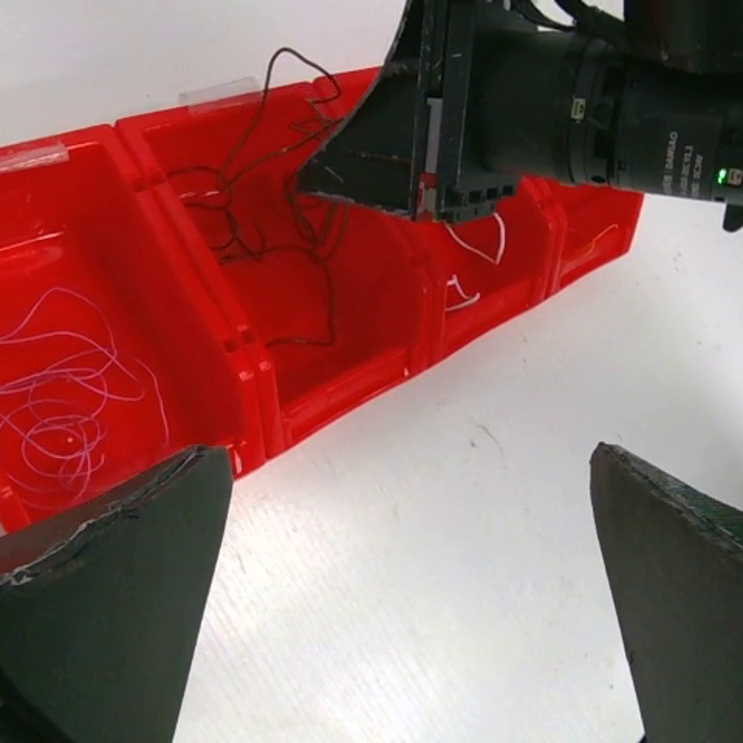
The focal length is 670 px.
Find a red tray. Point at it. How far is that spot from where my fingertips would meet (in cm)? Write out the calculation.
Where the fingertips would meet: at (406, 465), depth ≈ 14.9 cm
Red tray: at (61, 232), depth ≈ 36.4 cm
Ahead = object depth - fingertip depth = 36.4 - 14.9 = 21.5 cm
Right of the fingertips ≈ -19.0 cm
Down from the fingertips ≈ -10.0 cm
Straight-line distance = sqrt(ahead^2 + right^2 + down^2) = sqrt(21.5^2 + (-19.0)^2 + (-10.0)^2) = 30.4 cm
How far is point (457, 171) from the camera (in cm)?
26.9
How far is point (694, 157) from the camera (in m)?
0.23
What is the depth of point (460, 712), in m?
0.40
